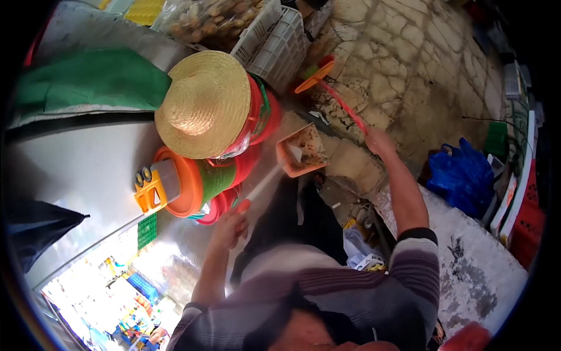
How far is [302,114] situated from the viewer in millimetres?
1081

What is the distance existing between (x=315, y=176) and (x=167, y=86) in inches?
42.39

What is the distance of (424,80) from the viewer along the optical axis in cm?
92.4

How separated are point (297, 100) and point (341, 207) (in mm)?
868

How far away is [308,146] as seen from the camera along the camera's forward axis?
41.04 inches

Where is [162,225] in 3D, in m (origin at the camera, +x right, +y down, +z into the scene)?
(-1.367, 0.682, 1.757)

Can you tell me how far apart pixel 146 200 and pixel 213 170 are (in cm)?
31.9

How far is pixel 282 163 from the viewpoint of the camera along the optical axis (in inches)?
35.20

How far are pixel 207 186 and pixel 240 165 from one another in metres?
0.29

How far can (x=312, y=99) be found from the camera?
1.13m

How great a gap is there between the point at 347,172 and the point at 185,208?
950 mm

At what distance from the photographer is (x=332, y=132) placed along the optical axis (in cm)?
104.9

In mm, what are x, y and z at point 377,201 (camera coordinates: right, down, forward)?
(638, 204, 986)

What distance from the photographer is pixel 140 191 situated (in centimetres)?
55.7

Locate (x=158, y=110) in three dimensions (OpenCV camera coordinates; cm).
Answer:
(-41.1, -20.2, 50.0)

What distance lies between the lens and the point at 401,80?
98.6cm

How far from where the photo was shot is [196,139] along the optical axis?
525 mm
